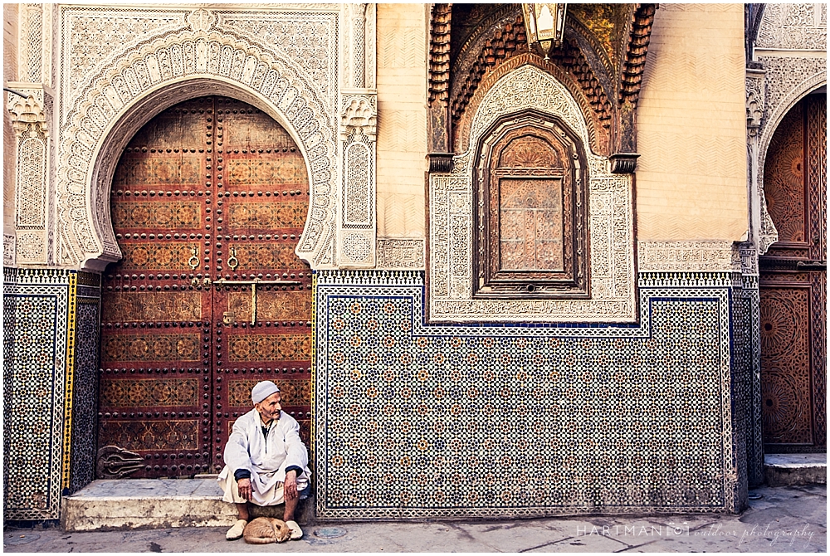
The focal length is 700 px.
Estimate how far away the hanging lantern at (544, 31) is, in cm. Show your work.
Edges: (545, 3), (546, 60)
True span ≈ 35.4 cm
Apparent span = √((546 - 545)² + (60 - 3)²) = 57 px
Depth = focal length · true span / apparent span = 700 · 35.4 / 57 = 434.7 cm
